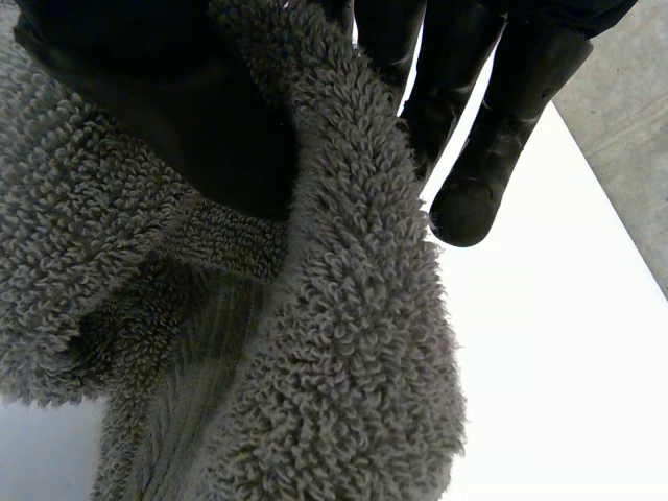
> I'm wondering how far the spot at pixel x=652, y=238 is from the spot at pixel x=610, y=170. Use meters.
About 0.108 m apart.
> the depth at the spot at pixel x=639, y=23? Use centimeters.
Depth: 54.0 cm.
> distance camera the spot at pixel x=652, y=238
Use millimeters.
I'd say 535 mm.
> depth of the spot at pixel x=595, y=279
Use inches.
17.9 in from the camera.
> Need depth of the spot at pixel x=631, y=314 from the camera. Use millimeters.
Close to 459 mm.
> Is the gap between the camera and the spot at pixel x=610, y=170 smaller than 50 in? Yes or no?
Yes.
